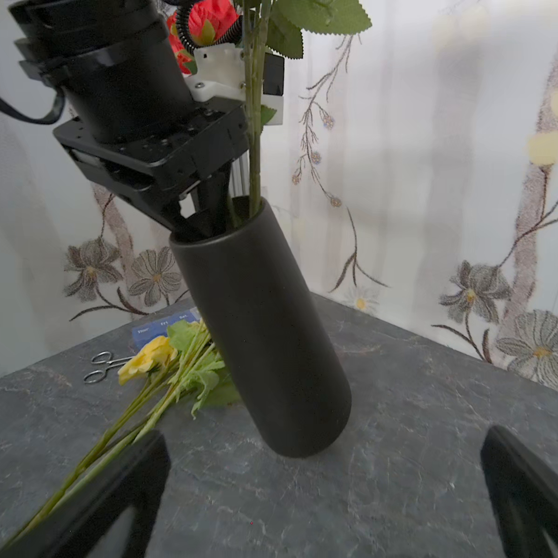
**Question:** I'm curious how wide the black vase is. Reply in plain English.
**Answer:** roughly 7.9 cm

